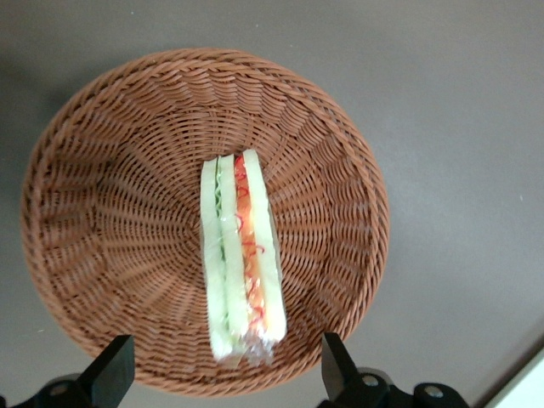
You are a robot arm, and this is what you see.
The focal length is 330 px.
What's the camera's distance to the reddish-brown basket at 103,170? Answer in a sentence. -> The z-distance from the camera to the reddish-brown basket at 103,170 is 287 mm.
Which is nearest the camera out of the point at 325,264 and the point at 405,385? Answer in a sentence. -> Of the point at 325,264 and the point at 405,385, the camera is closer to the point at 325,264.
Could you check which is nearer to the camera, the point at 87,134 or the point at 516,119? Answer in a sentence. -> Of the point at 516,119 and the point at 87,134, the one nearer the lens is the point at 87,134.
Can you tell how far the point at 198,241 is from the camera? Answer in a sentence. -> The photo places the point at 198,241 at a depth of 301 mm.
